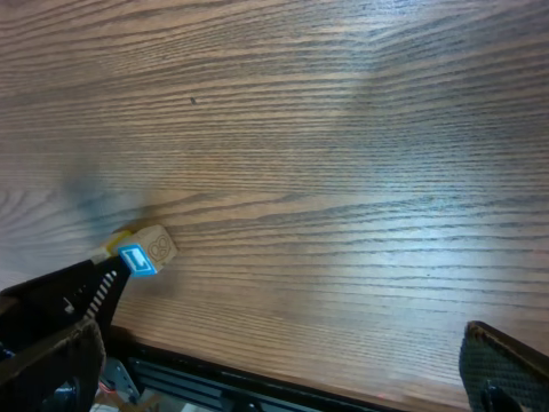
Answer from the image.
Q: Range to point 522,337?
A: Around 229 millimeters
Q: Given point 170,342 and point 450,201, return the one closer to the camera.
A: Point 450,201
Q: Distance of point 429,301 from the lens?
A: Around 245 millimeters
Q: Tell me which of point 524,381 and point 516,329 sits nearer to the lens.
A: Point 524,381
Q: Tell me the distance from the camera to point 429,191.
A: Around 208 millimeters
Q: How far is it from point 450,201 over to point 524,381?
A: Around 149 millimeters
